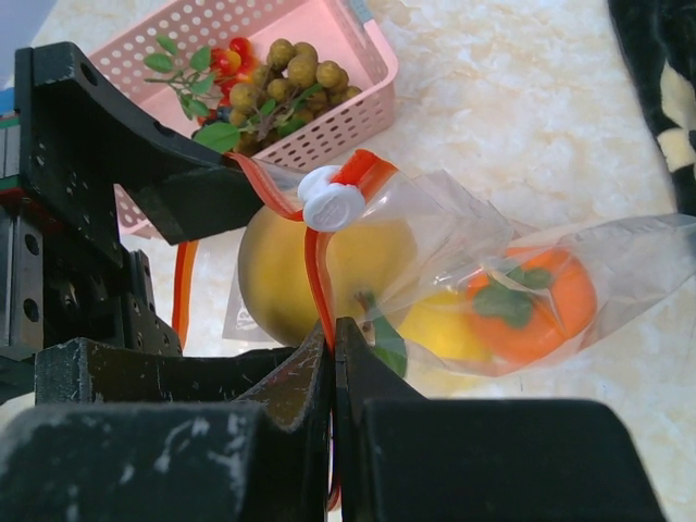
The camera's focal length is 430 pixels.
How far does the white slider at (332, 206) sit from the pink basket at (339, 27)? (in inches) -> About 17.3 inches, straight-line.
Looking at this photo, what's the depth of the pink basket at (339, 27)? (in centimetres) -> Roughly 46.7 centimetres from the viewpoint.
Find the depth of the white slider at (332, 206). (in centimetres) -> The camera is 10.3 centimetres from the white slider at (332, 206).
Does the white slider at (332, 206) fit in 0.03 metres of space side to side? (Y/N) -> Y.
